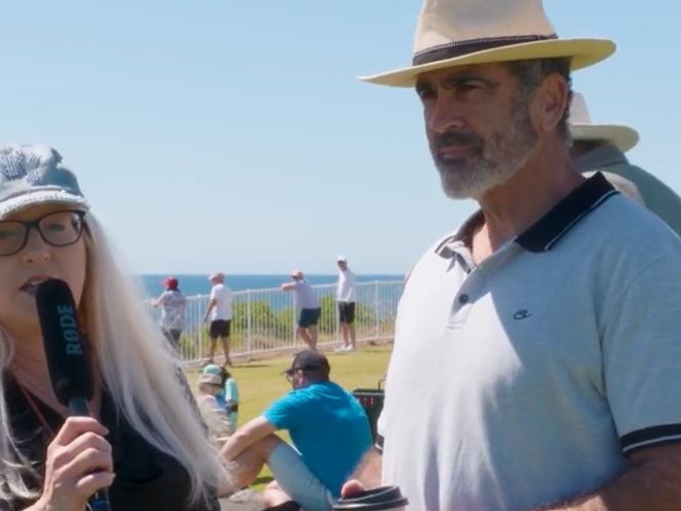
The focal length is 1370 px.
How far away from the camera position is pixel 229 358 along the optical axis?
954 inches

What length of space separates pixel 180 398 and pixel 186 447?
0.12m

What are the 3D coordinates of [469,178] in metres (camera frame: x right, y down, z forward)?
(0.25, -0.15, 2.72)

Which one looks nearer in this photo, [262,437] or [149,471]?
[149,471]

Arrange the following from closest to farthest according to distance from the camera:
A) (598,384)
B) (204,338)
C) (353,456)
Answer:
(598,384), (353,456), (204,338)

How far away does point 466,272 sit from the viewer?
2.74 meters

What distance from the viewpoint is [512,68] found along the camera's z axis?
2771 millimetres

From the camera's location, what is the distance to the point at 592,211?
2.58m

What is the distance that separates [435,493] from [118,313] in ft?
2.54

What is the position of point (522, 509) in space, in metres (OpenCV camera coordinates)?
(0.34, 0.47, 2.54)

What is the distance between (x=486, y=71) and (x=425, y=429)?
0.73m

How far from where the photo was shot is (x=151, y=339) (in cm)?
292

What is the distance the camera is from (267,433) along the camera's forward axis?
7419 mm

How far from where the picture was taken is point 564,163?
2763 millimetres

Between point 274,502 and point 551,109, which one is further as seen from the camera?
point 274,502

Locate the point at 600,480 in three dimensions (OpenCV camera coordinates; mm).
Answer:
(469, 408, 2502)

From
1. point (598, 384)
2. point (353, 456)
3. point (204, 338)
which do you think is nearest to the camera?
point (598, 384)

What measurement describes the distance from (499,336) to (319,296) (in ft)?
80.3

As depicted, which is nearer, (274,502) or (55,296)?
(55,296)

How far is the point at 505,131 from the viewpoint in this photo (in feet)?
8.88

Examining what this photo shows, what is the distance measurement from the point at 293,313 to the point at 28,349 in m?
24.0

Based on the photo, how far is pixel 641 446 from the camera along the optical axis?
242cm

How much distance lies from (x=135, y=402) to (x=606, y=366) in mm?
973
